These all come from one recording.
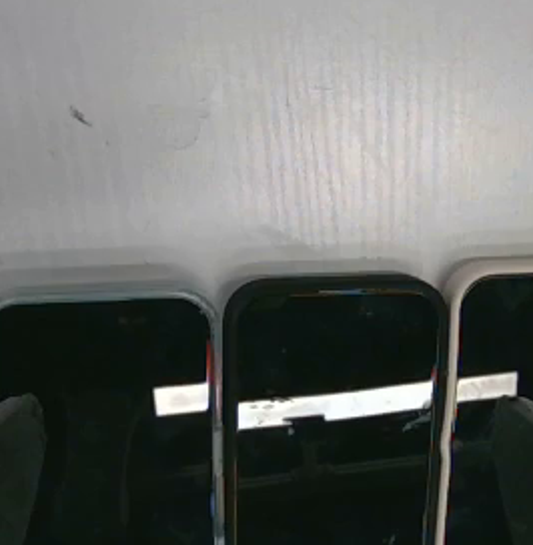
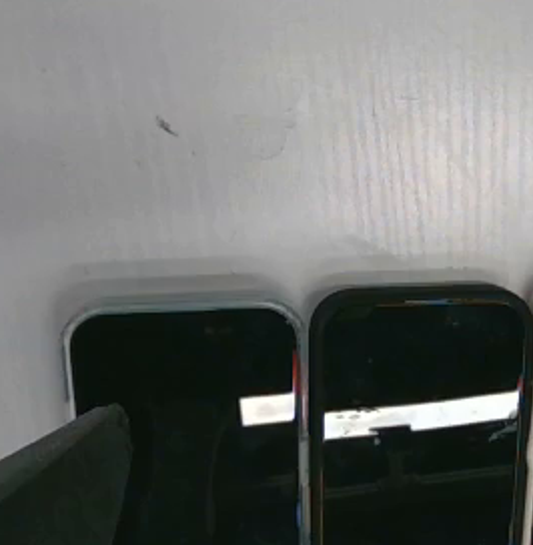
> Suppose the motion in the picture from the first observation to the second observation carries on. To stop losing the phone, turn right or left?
right
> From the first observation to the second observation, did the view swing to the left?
yes
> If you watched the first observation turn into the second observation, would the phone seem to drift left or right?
right
